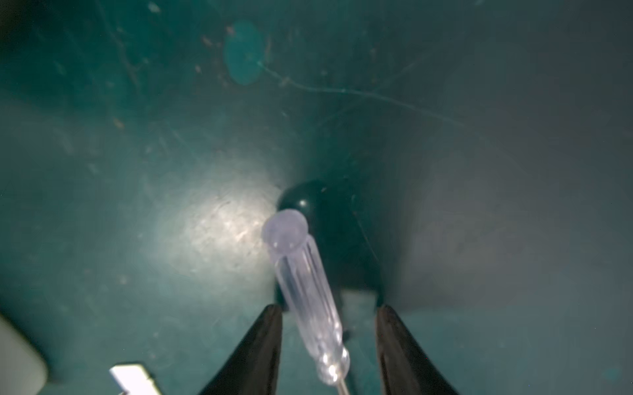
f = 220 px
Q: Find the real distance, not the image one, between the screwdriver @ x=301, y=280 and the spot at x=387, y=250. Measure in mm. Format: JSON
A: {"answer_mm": 36}
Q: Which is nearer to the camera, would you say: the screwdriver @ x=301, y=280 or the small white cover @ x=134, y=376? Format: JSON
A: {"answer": "screwdriver"}
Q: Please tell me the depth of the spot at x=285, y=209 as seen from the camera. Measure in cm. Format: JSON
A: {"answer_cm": 8.4}
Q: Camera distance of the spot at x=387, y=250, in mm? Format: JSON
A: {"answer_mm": 89}
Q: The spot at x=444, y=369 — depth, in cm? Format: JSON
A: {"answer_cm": 11.4}
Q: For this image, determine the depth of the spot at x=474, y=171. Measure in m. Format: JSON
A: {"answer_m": 0.078}
